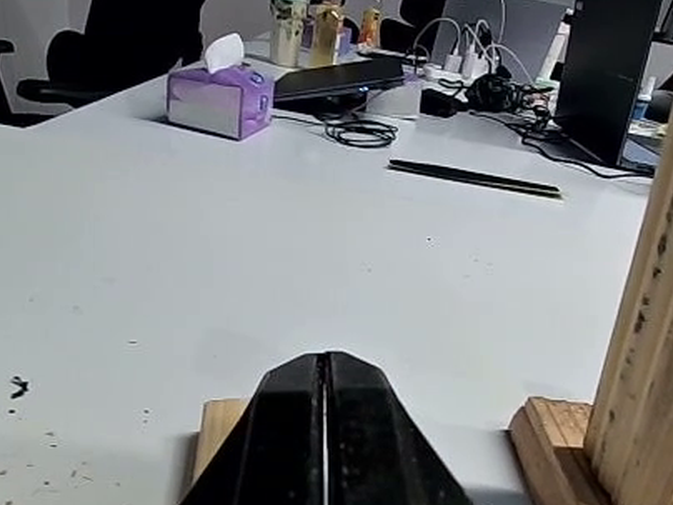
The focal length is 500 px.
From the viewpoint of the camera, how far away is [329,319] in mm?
302

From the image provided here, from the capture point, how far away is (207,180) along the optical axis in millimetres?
483

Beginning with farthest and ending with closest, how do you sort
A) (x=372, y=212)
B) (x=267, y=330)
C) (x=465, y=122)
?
(x=465, y=122) > (x=372, y=212) > (x=267, y=330)

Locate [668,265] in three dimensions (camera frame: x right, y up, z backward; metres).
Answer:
(0.102, -0.005, -0.163)

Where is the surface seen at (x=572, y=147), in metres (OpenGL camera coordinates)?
(0.404, 0.174, -0.936)

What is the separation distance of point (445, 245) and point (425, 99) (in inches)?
25.04

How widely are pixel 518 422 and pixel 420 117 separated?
0.810 metres

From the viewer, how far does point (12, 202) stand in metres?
0.365

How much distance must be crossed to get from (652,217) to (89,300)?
261 millimetres

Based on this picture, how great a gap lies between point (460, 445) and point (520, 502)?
0.112 feet

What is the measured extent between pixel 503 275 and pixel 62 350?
1.043 feet

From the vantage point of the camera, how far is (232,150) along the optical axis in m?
0.585

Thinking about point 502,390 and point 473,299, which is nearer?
point 502,390

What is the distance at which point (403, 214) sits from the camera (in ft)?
1.637

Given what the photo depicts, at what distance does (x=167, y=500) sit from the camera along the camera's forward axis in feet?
0.552

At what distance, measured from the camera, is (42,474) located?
0.549 ft

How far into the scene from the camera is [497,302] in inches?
14.38

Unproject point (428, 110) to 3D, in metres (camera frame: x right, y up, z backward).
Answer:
(0.172, 0.259, -1.016)

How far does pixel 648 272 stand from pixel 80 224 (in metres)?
0.337

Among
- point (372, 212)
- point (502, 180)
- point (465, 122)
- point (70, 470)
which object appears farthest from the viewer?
point (465, 122)

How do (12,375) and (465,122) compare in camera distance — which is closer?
(12,375)

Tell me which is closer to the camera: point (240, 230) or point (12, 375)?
point (12, 375)

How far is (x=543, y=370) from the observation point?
0.968 ft
